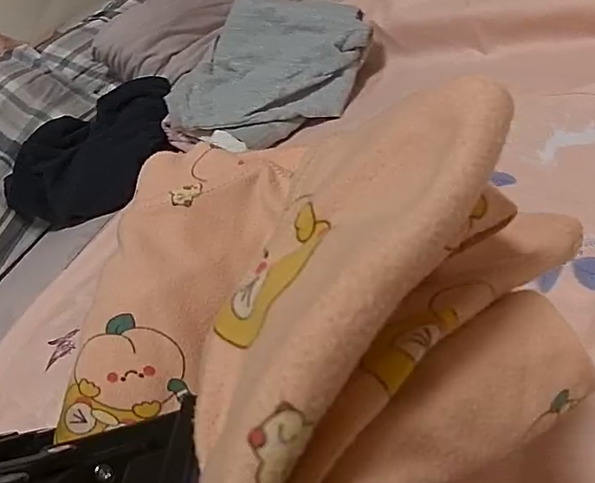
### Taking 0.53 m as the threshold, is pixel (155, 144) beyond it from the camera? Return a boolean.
True

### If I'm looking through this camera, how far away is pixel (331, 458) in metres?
Roughly 0.084 m

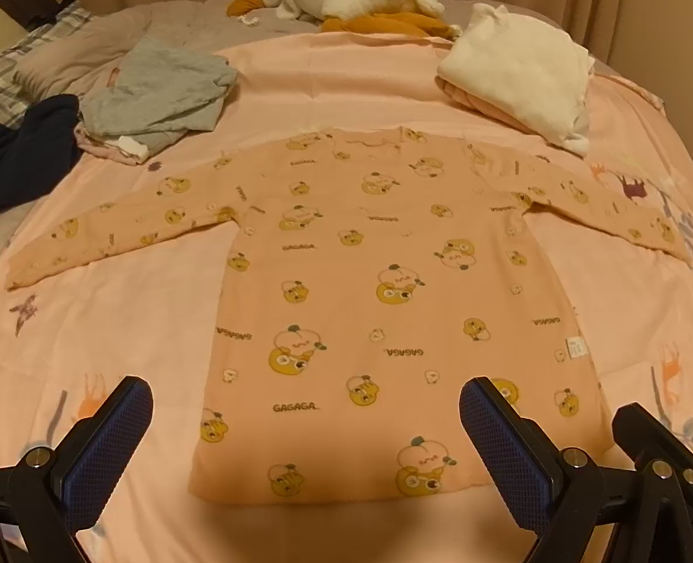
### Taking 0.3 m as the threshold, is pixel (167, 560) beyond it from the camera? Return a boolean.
False

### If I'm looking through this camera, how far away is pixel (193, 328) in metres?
Roughly 0.303 m

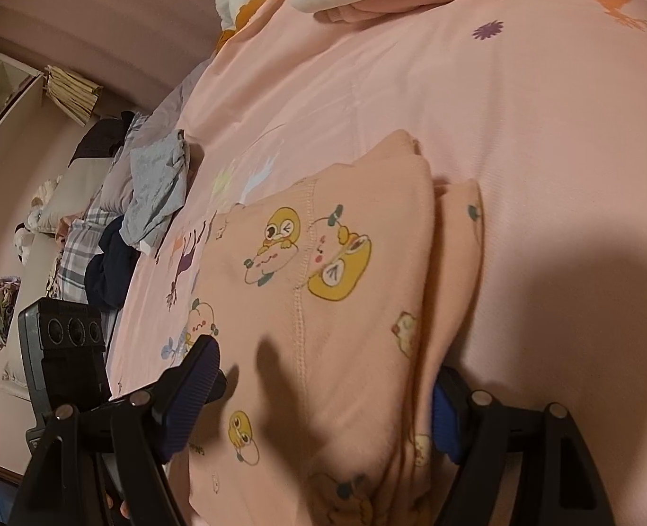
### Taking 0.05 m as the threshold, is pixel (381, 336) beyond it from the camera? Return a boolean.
True

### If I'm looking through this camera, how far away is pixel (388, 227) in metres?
Roughly 0.110 m

